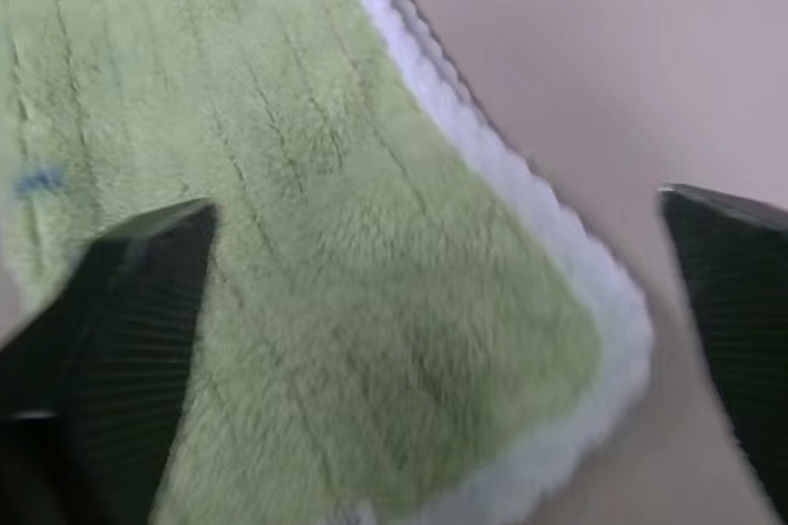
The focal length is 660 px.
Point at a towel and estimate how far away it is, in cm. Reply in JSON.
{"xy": [424, 341], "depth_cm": 13.6}
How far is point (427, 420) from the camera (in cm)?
12.8
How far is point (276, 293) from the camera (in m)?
0.15
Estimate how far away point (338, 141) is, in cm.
16.5
